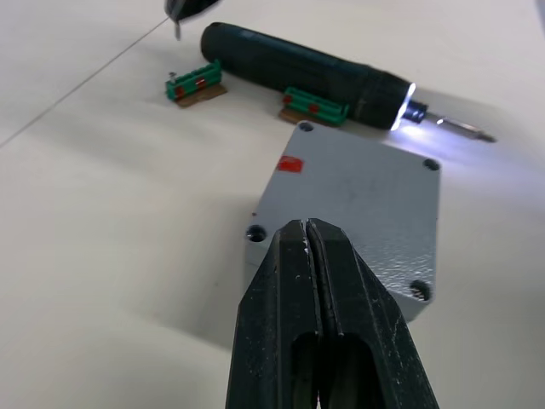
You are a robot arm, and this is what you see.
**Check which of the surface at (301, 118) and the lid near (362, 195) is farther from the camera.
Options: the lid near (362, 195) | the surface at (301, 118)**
the surface at (301, 118)

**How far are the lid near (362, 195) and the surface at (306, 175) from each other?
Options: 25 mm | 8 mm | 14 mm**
25 mm

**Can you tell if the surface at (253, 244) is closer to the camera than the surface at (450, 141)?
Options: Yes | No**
Yes

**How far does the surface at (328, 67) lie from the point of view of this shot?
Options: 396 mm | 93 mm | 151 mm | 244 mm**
244 mm

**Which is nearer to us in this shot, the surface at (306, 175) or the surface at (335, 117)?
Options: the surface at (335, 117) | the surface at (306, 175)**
the surface at (306, 175)

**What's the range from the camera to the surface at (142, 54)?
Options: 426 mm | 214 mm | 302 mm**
302 mm

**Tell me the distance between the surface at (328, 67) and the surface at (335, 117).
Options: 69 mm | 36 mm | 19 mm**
36 mm

